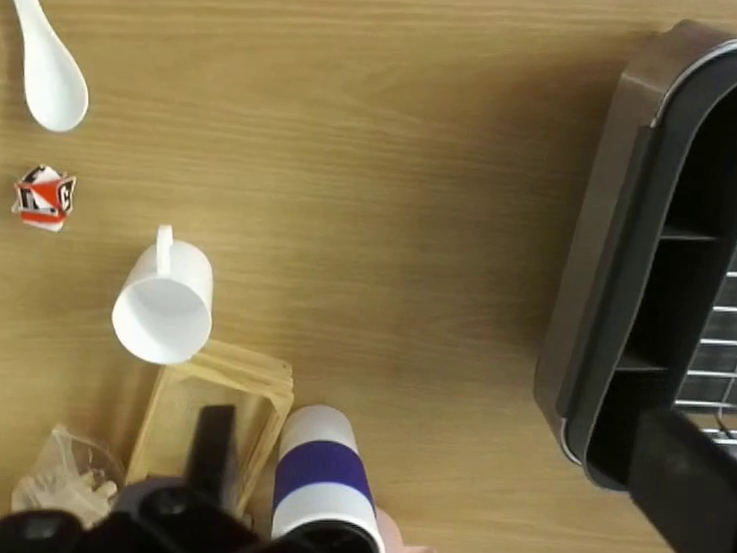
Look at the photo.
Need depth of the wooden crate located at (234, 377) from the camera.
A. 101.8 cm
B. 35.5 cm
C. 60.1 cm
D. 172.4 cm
C
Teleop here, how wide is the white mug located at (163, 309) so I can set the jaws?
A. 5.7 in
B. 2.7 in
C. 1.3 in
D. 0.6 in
B
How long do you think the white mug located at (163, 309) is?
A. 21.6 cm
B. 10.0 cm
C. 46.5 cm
B
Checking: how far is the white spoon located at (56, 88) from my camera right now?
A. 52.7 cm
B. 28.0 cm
A
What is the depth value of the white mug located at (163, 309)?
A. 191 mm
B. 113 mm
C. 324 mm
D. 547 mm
D
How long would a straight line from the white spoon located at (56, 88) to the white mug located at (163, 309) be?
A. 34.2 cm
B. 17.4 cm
B
